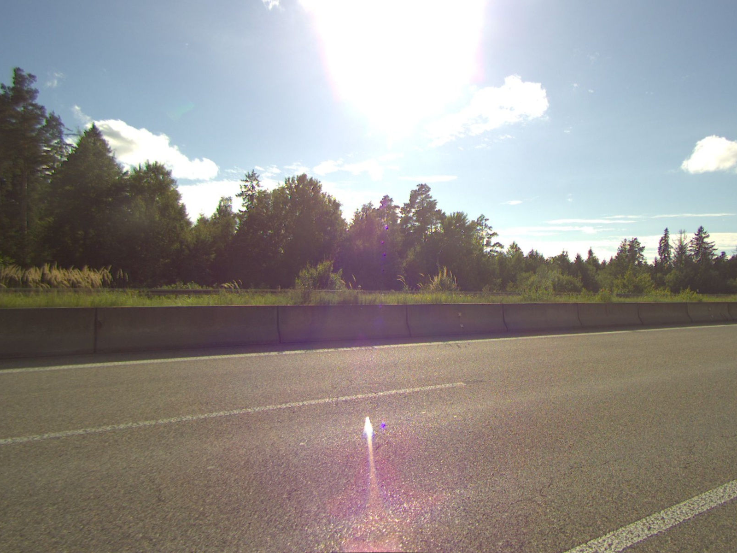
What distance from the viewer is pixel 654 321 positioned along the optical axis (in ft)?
54.7

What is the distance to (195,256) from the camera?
52764mm

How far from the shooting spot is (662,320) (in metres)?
17.1

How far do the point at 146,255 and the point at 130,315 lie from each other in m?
42.0

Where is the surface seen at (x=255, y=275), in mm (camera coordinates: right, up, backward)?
(-13605, 97, -55144)

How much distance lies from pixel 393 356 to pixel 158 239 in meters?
49.1

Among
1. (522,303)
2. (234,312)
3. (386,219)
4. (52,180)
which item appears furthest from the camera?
(386,219)

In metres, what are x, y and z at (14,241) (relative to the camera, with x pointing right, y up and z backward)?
(-42.01, 3.97, -55.18)

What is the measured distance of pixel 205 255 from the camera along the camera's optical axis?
52.8 metres

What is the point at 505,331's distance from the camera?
12692 mm

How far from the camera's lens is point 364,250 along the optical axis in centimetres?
5925

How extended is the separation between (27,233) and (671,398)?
224 feet

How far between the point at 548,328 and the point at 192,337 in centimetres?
1011

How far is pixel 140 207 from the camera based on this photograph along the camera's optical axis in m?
48.1

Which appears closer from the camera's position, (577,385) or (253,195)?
(577,385)

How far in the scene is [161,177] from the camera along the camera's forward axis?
5588cm

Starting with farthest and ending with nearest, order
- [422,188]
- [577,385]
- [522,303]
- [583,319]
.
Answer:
1. [422,188]
2. [583,319]
3. [522,303]
4. [577,385]

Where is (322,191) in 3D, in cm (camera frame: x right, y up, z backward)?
(-703, 1254, -7015)

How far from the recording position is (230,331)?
9799 mm

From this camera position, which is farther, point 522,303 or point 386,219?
point 386,219

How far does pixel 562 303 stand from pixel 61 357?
13.9m

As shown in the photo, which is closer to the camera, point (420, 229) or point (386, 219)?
point (386, 219)

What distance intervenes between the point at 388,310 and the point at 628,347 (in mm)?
5703
